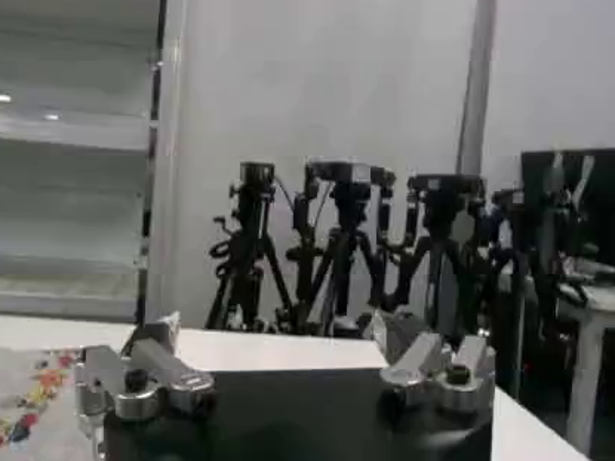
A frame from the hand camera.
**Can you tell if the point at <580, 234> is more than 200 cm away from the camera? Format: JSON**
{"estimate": false}

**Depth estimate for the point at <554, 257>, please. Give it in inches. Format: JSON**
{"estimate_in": 52.3}

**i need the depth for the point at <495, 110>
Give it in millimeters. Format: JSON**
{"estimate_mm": 1869}

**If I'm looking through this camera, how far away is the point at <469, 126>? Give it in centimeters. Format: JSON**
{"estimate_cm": 184.5}

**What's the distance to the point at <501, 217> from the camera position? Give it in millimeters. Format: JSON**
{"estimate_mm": 1467}

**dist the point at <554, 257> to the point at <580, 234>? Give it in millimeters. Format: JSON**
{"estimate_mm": 357}

